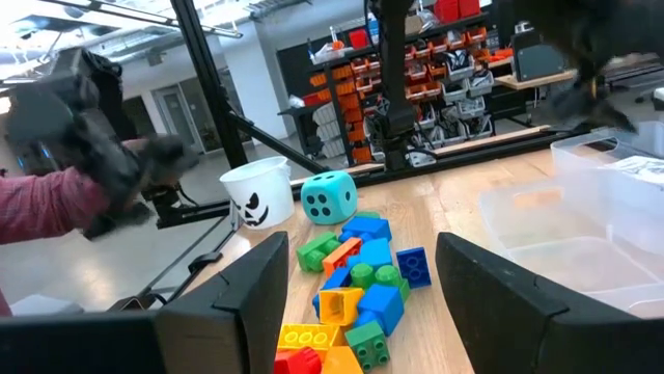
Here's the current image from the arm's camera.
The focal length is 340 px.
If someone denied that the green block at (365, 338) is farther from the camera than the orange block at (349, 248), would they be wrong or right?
Right.
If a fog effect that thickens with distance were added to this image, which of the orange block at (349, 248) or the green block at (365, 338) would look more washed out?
The orange block.
